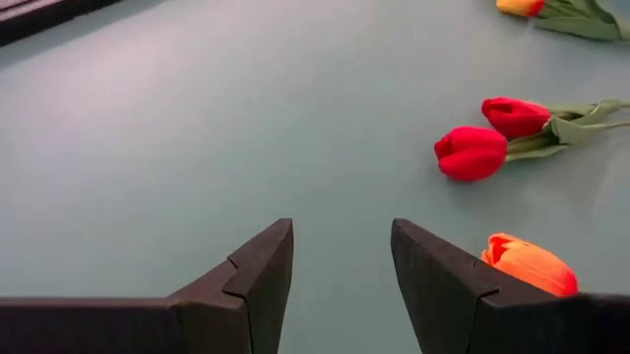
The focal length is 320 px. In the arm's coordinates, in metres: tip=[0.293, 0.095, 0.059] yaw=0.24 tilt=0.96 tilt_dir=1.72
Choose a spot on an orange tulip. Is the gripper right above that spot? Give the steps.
Orange tulip: at (515, 256)
Going straight down, the gripper lands at: (320, 290)
Offset right in the picture ≈ 0.093 m
Offset up in the picture ≈ 0.011 m
Picture right, in the arm's axes = (cos(yaw), sin(yaw)) = (cos(0.24), sin(0.24)) = (0.971, 0.238)
Picture up, in the arm's axes = (-sin(yaw), cos(yaw)) = (-0.238, 0.971)
Move = offset right * picture right + offset up * picture up = 0.093 * (0.971, 0.238) + 0.011 * (-0.238, 0.971) = (0.088, 0.033) m
Target = tip + move = (0.293, 0.095) + (0.088, 0.033) = (0.381, 0.128) m
Distance to move = sqrt(0.088^2 + 0.033^2) = 0.094 m
Lined up (within 0.02 m)? 0.094 >= 0.02, so no
